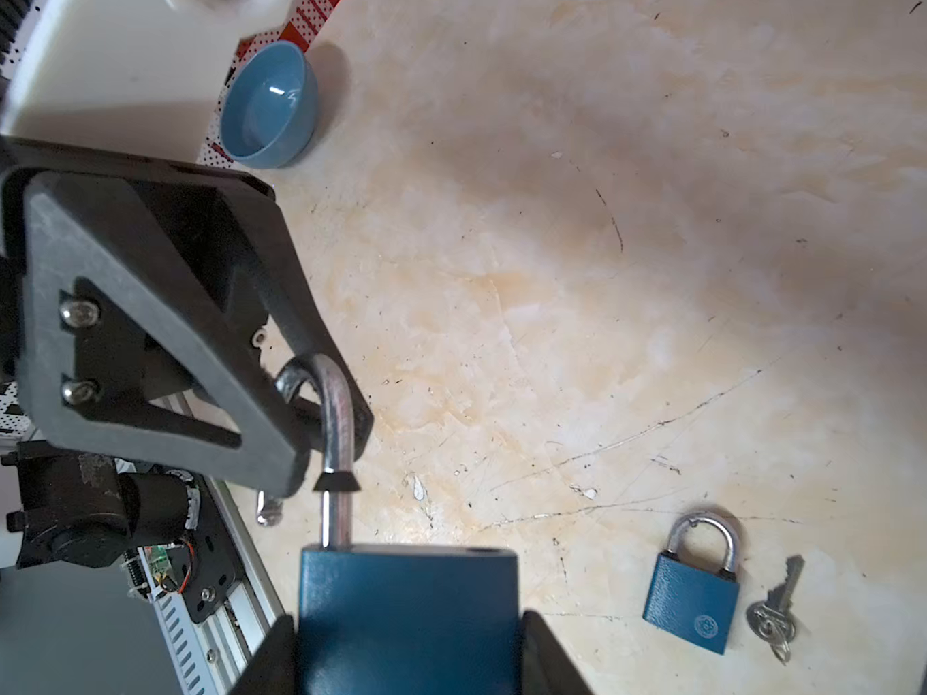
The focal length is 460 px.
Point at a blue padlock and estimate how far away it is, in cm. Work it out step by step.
Position in the image: (409, 615)
Opposite edges: (300, 577), (517, 568)
Size in pixels = √((517 − 300)² + (577 − 568)²) = 217 px
Real size ≈ 4.1 cm
Depth = focal length × real size / size in pixels = 460 × 4.1 / 217 = 8.7 cm
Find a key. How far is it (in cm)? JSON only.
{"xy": [772, 623], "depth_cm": 22.7}
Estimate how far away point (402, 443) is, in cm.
35.3
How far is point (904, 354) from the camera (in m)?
0.22
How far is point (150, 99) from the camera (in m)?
0.12
